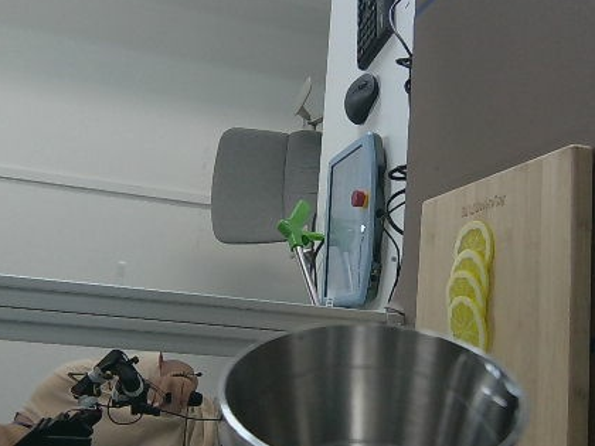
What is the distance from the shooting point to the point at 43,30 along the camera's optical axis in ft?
8.600

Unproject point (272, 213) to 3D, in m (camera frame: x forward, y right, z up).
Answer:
(2.235, -0.084, 0.033)

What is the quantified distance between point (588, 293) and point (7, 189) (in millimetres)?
2404

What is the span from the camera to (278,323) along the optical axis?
688 millimetres

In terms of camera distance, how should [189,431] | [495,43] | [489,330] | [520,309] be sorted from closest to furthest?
[520,309] → [489,330] → [495,43] → [189,431]

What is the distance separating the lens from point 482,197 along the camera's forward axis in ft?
1.909

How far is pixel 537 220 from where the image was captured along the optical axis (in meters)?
0.501

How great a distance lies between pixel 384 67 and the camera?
118.7 cm

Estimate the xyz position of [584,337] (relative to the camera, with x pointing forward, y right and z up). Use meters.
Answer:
(0.447, 0.197, -0.079)

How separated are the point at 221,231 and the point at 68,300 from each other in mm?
1549

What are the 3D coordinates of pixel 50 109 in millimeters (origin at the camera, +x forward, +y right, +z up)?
(2571, -955, 437)

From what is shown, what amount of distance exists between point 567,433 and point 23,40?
2634 mm

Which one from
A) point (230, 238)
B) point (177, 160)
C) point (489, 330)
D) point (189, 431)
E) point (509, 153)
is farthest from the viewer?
point (177, 160)

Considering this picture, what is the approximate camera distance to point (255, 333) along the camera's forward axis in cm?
68.0

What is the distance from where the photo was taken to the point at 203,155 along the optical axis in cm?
269.6

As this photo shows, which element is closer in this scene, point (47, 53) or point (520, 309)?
point (520, 309)

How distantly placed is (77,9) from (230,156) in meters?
0.982

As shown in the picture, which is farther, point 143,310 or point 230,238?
point 230,238

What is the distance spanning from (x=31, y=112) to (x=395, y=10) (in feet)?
5.989

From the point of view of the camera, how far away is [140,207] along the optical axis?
259.3 centimetres

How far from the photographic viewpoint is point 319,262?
131.7 cm

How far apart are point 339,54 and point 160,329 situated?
3.172 ft
